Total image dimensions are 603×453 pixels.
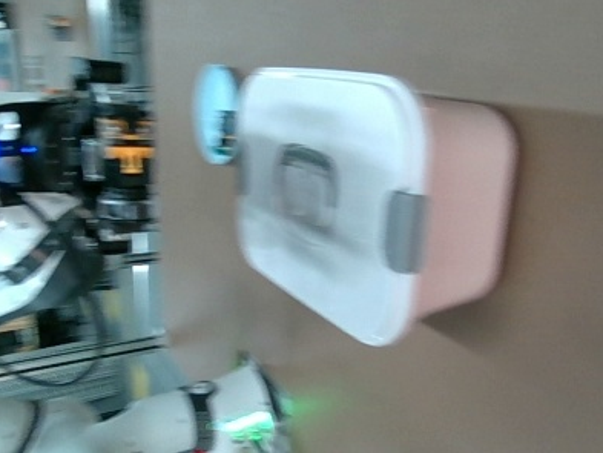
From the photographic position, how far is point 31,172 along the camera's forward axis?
517 millimetres

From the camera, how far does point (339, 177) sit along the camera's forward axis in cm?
55.3

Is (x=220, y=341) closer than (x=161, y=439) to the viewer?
No

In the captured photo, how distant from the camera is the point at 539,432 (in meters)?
0.552

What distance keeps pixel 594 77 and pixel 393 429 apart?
0.496 meters

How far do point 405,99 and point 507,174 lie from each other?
0.142m

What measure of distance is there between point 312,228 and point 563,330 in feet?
0.854

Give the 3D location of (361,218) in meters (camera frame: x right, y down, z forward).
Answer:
(0.054, -0.006, 0.533)

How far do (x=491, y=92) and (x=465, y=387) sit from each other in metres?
0.315

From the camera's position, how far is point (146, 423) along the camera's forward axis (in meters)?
0.993

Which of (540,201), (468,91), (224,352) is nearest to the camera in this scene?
(540,201)

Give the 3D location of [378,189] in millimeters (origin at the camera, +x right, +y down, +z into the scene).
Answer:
(66, -31, 506)

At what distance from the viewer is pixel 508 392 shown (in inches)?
23.03

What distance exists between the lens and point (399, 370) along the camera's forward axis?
0.744 m

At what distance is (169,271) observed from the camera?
1.599 metres

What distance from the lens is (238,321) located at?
3.960ft

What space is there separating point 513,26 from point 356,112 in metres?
0.176

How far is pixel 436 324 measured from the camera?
674mm

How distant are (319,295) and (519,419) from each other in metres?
0.239

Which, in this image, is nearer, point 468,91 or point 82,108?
point 82,108

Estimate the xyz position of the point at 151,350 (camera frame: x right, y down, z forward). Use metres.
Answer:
(-0.415, 0.346, 1.652)

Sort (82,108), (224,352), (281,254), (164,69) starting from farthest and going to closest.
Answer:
(164,69) → (224,352) → (281,254) → (82,108)

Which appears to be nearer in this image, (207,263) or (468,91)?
(468,91)
